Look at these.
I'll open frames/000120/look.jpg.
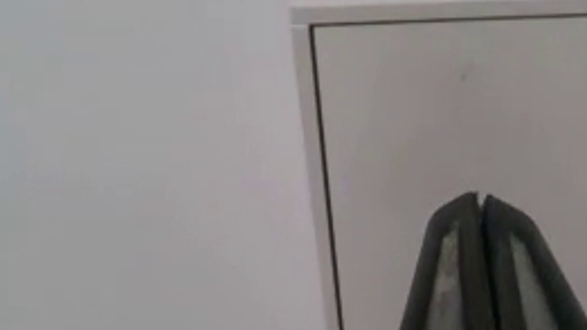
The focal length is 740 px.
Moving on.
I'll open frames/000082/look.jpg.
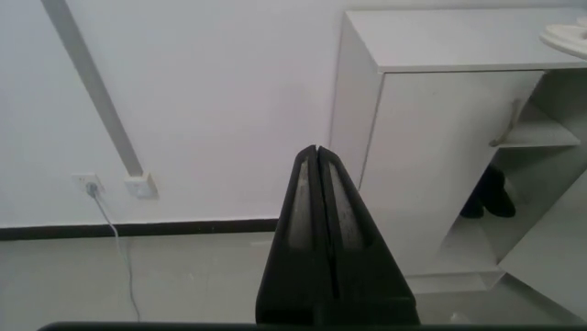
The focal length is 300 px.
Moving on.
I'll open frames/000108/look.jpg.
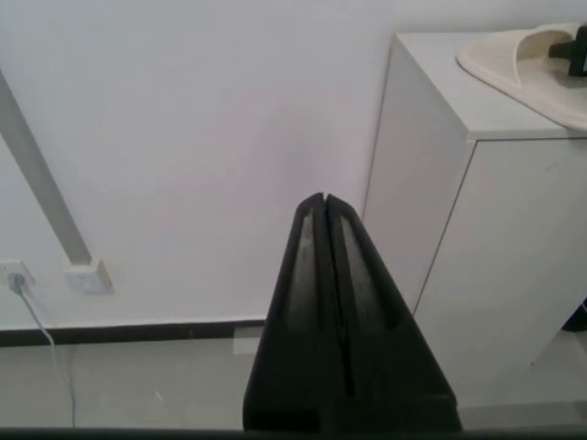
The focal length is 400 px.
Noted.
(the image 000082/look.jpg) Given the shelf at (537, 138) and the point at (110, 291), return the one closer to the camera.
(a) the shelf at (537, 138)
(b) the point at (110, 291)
a
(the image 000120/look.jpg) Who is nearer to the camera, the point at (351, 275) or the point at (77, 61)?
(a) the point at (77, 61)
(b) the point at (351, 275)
b
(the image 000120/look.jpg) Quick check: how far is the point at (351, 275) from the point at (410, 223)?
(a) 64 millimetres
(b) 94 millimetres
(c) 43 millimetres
a
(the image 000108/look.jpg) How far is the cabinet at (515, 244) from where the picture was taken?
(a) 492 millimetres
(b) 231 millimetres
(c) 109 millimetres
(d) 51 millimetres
a
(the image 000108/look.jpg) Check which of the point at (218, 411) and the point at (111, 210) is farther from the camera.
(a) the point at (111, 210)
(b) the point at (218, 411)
b
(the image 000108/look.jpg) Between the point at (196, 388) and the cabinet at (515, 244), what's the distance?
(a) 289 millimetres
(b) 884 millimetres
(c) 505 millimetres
b
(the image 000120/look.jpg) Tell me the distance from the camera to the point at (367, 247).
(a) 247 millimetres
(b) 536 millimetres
b
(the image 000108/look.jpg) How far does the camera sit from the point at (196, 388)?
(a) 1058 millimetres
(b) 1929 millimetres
a
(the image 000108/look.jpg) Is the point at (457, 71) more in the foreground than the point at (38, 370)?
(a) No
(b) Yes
b
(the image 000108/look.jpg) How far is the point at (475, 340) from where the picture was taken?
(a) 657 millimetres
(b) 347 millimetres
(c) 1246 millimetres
a
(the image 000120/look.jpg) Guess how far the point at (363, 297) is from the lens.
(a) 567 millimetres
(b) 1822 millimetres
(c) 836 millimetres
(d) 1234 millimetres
a
